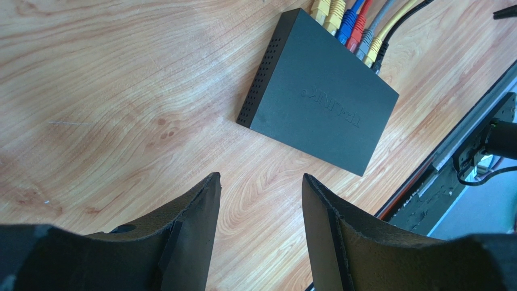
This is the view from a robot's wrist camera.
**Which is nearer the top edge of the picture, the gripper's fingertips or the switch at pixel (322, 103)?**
the switch at pixel (322, 103)

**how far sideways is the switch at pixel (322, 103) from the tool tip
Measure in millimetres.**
53 millimetres right

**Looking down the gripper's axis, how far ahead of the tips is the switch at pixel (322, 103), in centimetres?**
9.8 centimetres

